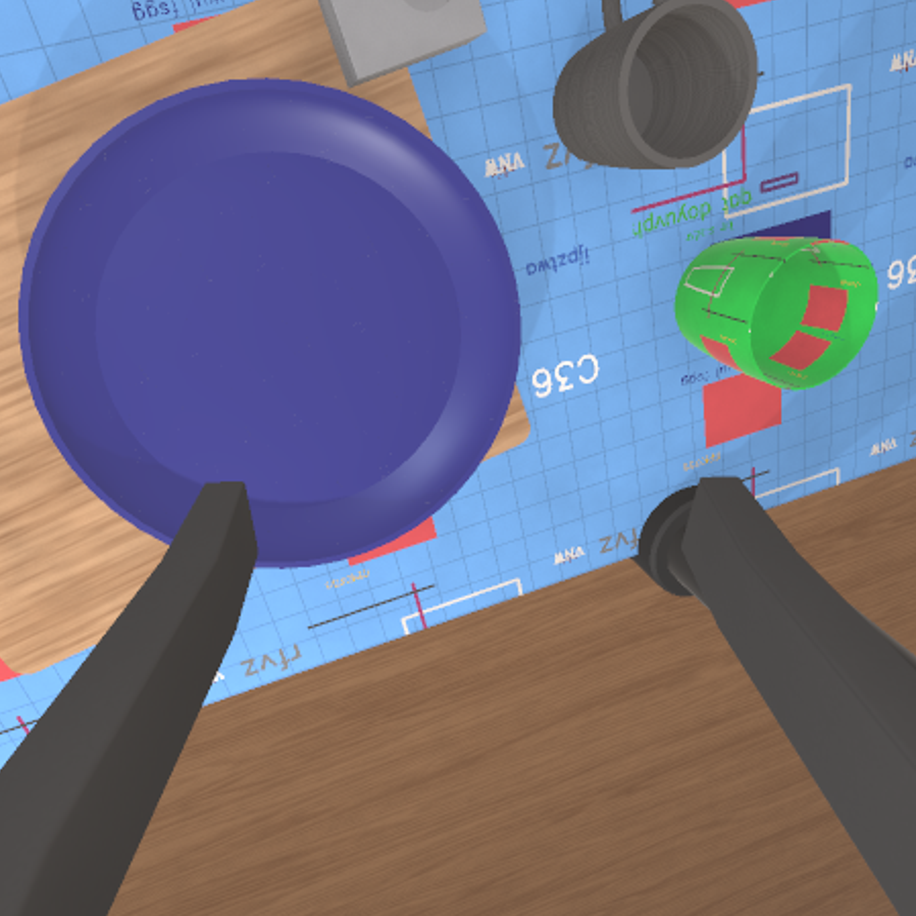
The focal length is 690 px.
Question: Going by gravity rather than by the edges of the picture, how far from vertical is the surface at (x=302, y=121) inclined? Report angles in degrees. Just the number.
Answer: 55

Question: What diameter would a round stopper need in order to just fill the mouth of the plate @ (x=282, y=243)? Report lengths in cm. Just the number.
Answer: 26.9

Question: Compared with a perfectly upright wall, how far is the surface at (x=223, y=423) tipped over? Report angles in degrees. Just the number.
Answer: 90

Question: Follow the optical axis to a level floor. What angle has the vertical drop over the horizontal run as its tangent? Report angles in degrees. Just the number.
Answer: 63

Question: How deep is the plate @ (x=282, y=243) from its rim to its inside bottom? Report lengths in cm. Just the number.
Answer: 2.2

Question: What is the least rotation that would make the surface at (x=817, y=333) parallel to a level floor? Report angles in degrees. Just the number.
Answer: 87

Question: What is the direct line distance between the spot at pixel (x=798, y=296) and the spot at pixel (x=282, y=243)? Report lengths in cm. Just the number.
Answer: 34.2

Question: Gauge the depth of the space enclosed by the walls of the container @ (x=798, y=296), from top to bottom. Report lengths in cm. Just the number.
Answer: 7.8

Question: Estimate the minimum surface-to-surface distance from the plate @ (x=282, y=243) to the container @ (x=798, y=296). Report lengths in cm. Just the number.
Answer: 11.9

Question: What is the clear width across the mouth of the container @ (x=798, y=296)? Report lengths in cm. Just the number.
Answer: 8.5

